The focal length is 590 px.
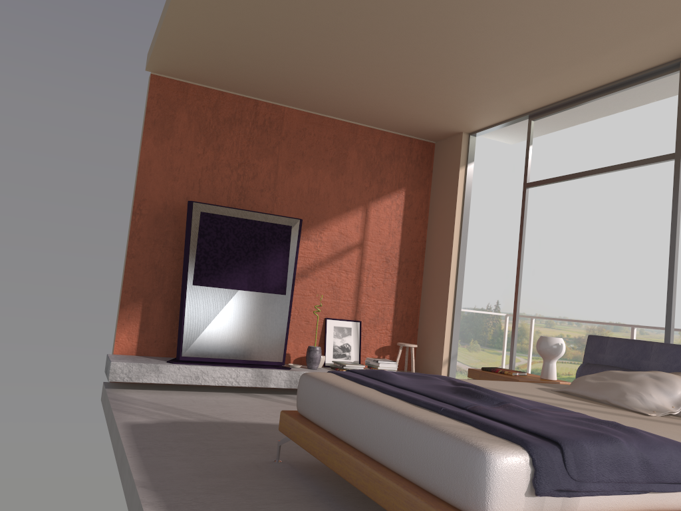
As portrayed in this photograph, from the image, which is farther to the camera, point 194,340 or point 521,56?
point 194,340

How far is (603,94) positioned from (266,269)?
359cm

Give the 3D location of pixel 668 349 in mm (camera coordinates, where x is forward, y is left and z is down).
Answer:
(3918, -2180, 625)

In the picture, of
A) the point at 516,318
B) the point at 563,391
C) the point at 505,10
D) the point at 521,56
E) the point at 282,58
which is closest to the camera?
the point at 563,391

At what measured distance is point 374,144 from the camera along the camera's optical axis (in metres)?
7.13

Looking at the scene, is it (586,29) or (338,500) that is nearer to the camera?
(338,500)

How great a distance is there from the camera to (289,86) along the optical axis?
19.9 feet

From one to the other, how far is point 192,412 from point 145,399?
581 millimetres

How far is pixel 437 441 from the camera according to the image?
221cm

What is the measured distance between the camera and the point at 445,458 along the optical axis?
2145 mm

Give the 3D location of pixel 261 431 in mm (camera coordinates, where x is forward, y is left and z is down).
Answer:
(4359, 582, 1300)

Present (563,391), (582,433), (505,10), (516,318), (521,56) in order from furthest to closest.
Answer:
(516,318), (521,56), (505,10), (563,391), (582,433)

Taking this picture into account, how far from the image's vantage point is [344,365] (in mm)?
6321

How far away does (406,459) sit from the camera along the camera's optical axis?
2373 mm

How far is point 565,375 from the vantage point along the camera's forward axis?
22084mm

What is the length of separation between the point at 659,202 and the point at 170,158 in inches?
821

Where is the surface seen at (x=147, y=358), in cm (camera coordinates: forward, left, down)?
(580, 189, 101)

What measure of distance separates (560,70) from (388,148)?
2553mm

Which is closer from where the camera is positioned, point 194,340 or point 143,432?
point 143,432

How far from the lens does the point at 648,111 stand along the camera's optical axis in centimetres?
2233

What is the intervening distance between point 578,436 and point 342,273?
4802mm

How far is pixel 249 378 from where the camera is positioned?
5.80m

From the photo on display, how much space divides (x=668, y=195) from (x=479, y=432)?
23.0 metres
